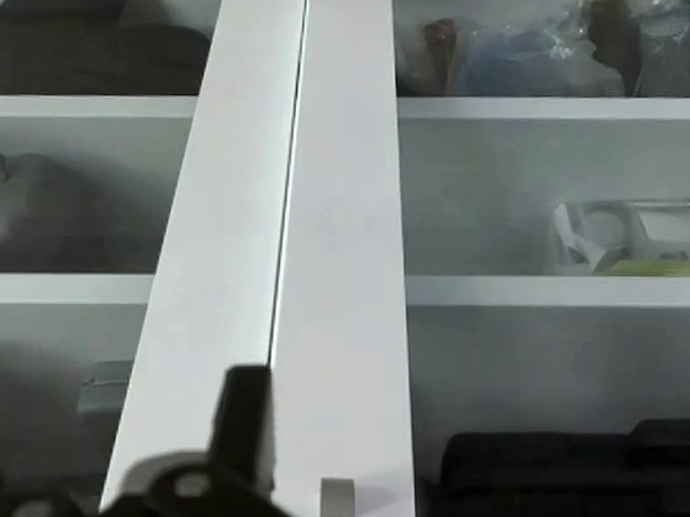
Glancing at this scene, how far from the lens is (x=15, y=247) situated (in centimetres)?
65.8

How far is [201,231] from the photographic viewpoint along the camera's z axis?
19.68 inches

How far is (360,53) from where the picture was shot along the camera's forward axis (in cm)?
62.8

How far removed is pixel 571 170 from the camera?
728mm

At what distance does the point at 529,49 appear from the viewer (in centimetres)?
86.2

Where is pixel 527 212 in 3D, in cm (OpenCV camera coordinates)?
(15.4, -3.9, 75.7)

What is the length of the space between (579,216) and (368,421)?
41.1 cm

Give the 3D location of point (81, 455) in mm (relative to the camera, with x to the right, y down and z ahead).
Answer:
(-188, 141, 635)

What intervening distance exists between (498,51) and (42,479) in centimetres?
56.0

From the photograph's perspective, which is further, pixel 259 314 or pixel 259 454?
pixel 259 314

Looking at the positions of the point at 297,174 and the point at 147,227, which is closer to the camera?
the point at 297,174

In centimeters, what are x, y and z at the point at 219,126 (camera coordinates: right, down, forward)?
(-8.0, -8.3, 57.5)

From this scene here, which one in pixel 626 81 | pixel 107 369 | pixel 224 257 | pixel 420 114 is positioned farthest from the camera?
pixel 626 81

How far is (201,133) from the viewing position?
0.569 metres

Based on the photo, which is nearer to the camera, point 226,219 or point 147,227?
point 226,219

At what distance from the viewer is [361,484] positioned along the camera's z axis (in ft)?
1.184

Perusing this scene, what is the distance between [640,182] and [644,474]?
0.856ft

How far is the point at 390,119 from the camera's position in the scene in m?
0.563

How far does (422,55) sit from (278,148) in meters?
0.402

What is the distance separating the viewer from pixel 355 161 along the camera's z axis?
528mm

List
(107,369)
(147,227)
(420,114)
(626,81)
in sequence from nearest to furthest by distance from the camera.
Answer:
1. (107,369)
2. (420,114)
3. (147,227)
4. (626,81)

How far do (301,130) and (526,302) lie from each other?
17.3 centimetres

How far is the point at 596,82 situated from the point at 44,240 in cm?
51.4
